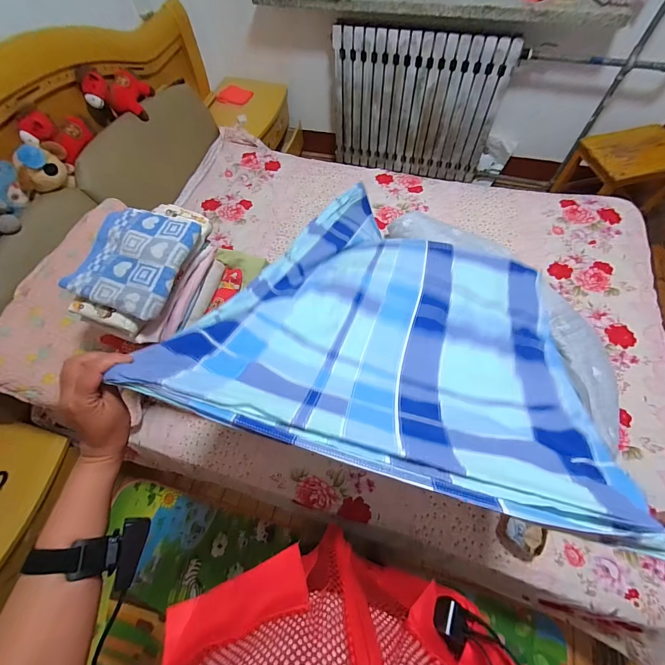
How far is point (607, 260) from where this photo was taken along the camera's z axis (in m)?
1.254

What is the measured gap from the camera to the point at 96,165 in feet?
4.135

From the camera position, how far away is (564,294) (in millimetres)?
1198

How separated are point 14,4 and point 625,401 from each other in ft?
7.647

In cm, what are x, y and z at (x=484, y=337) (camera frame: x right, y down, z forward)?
(32.2, 1.2, 69.6)

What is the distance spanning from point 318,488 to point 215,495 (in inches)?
24.90

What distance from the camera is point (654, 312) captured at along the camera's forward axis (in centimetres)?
113.8

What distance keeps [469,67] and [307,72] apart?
948 mm

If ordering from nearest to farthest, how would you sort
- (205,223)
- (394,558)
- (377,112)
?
(205,223) → (394,558) → (377,112)

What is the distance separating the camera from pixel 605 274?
4.038 ft

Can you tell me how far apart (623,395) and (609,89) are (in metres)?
1.378

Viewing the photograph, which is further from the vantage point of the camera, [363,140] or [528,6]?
[363,140]

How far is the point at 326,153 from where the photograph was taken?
2.290 meters

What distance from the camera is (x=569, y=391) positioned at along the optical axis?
60.0 centimetres

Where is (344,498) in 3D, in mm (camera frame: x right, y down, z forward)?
(34, 472, 935)

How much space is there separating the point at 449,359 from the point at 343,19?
1.748 meters

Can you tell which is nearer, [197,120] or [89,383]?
[89,383]

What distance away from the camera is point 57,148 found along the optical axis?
1.120 metres

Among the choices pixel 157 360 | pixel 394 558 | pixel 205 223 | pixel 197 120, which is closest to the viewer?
pixel 157 360

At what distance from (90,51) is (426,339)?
5.370ft

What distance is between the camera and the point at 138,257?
0.736 meters

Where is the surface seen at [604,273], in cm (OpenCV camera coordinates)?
(102.1, -22.3, 123.4)

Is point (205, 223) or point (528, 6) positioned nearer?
point (205, 223)
